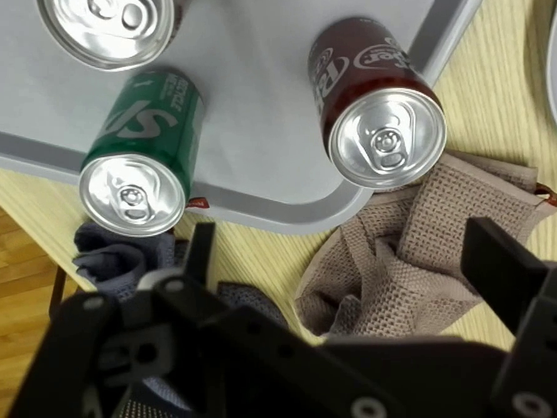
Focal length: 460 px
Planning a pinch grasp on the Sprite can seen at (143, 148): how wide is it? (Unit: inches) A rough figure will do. 2 in or so.
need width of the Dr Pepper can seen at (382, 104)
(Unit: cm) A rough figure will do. Around 5 cm across.
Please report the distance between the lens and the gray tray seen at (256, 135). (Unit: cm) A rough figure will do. 33 cm from the camera.
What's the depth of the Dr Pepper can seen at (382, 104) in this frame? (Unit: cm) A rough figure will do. Maybe 20 cm.
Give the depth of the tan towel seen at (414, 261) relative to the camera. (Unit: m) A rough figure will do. The camera is 0.33 m from the tan towel seen at (414, 261).
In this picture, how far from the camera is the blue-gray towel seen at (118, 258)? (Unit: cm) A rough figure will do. 36 cm from the camera.
